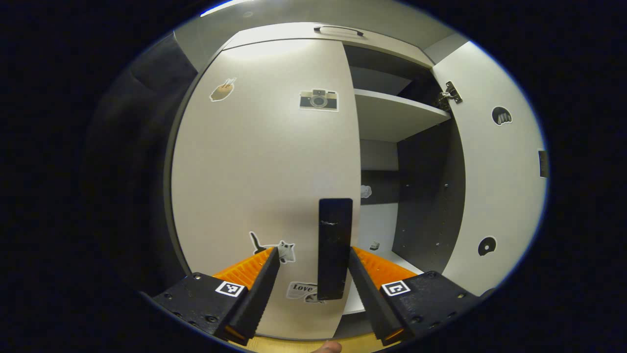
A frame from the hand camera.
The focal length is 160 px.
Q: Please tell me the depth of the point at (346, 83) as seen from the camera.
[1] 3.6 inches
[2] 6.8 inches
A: [2] 6.8 inches
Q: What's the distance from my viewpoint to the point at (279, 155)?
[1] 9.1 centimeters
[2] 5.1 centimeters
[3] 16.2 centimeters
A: [3] 16.2 centimeters
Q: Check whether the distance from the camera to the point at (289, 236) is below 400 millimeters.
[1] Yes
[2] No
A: [1] Yes
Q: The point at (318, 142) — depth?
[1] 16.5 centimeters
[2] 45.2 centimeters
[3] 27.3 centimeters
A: [1] 16.5 centimeters
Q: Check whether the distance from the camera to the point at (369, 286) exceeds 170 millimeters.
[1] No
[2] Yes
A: [1] No
